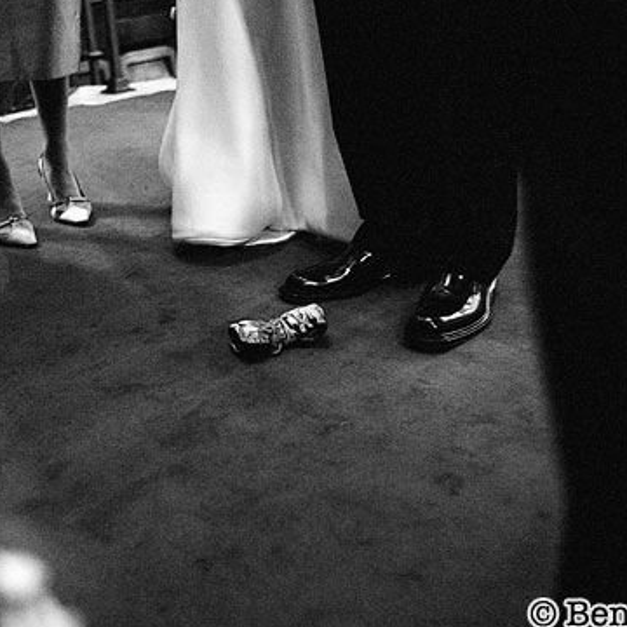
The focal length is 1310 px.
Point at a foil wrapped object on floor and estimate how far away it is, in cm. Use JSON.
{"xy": [277, 331], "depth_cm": 260.0}
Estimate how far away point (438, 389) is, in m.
2.44
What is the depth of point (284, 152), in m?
3.17
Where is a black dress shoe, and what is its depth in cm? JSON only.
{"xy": [335, 277], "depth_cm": 282.7}
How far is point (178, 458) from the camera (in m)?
2.30
